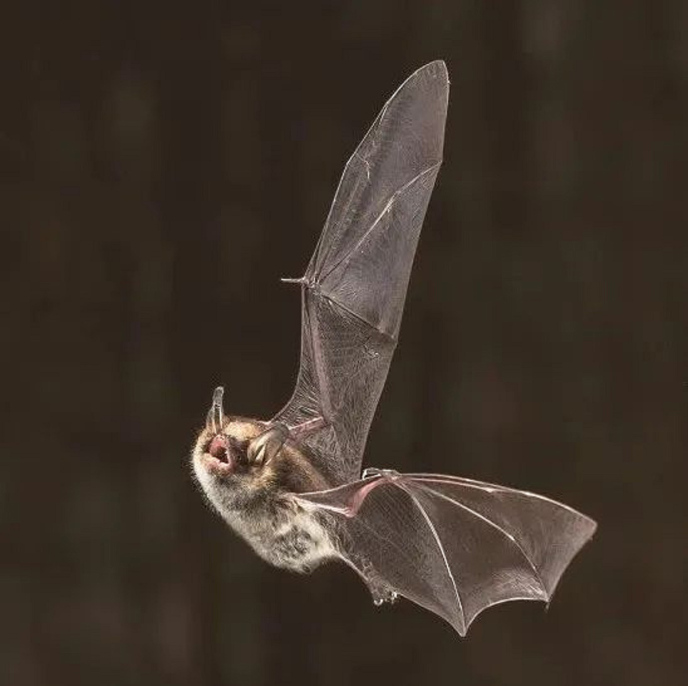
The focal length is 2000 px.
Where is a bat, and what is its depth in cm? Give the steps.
Pixel: (340, 403)
Opposite edges: (393, 93), (393, 597)
Apparent size = 597 - 93 = 504 px
Real size: about 14.5 cm
Distance = focal length * real size / apparent size = 2000 * 14.5 / 504 = 57.5 cm
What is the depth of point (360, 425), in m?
0.59
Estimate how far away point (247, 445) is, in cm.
54.6
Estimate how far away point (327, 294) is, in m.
0.61
